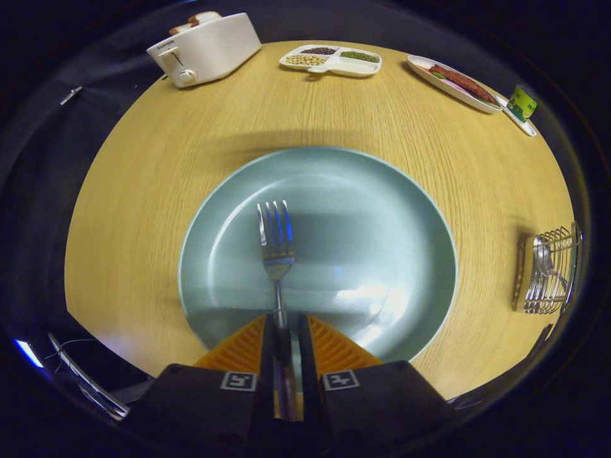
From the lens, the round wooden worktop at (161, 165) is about 8 in away.
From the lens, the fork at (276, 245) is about 6 in away.
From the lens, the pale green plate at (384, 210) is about 6 in away.
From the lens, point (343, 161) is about 6 in away.
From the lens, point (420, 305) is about 5 in away.
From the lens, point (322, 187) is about 6 in away.
